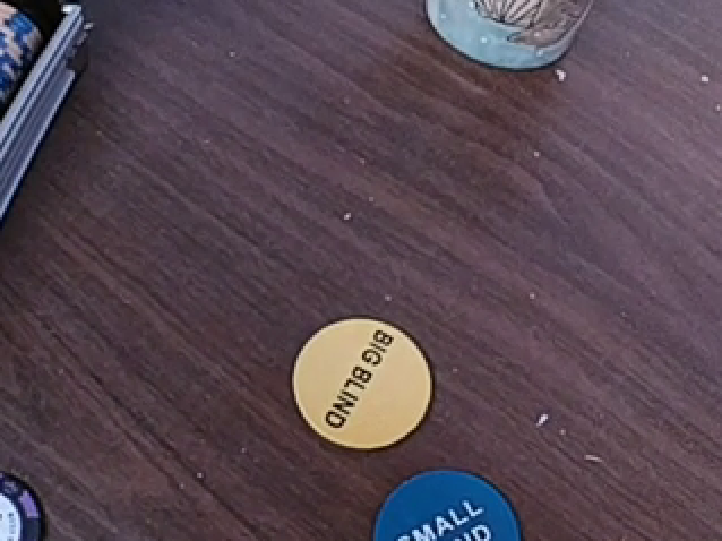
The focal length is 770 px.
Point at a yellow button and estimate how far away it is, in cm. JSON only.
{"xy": [363, 376], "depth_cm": 26.4}
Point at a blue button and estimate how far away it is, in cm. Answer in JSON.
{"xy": [449, 535], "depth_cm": 24.1}
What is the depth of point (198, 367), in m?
0.265
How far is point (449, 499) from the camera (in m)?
0.246
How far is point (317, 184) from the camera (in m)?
0.301
